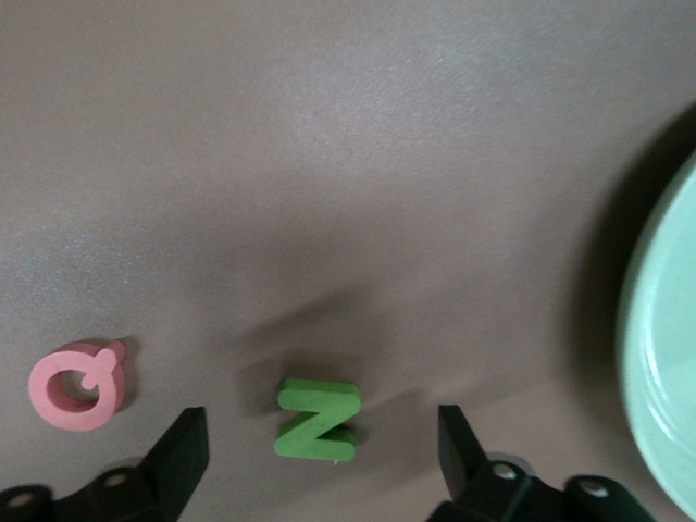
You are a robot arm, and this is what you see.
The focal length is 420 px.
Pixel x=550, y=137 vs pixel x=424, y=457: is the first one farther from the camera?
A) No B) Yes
A)
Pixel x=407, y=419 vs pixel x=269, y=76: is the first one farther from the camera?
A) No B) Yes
B)
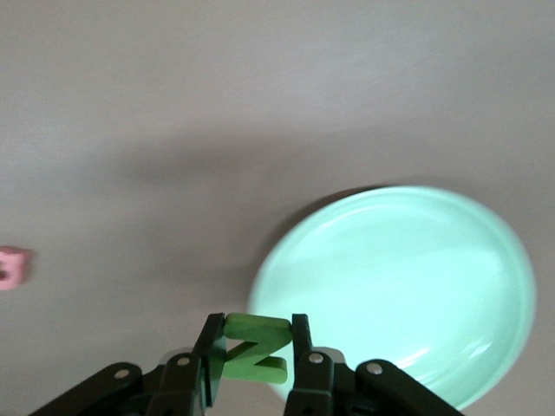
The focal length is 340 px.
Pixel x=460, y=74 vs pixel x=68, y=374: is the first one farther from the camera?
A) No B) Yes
A)
